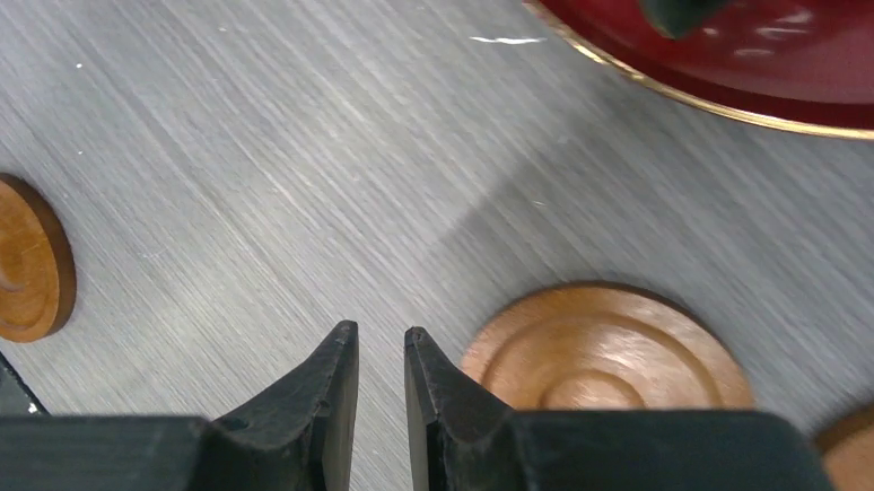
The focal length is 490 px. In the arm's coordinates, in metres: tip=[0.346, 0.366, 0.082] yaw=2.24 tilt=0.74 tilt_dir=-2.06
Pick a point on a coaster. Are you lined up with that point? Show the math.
Coaster: at (590, 347)
Going straight down, the gripper lands at: (436, 288)
Offset right in the picture ≈ 0.062 m
Offset up in the picture ≈ -0.016 m
Picture right, in the arm's axes = (cos(yaw), sin(yaw)) = (cos(2.24), sin(2.24)) = (-0.620, 0.784)
Picture up, in the arm's axes = (-sin(yaw), cos(yaw)) = (-0.784, -0.620)
Move = offset right * picture right + offset up * picture up = 0.062 * (-0.620, 0.784) + (-0.016) * (-0.784, -0.620) = (-0.026, 0.059) m
Target = tip + move = (0.346, 0.366) + (-0.026, 0.059) = (0.320, 0.425) m
Distance to move = sqrt((-0.026)^2 + 0.059^2) = 0.064 m
Lined up (within 0.02 m)? 0.064 >= 0.02, so no
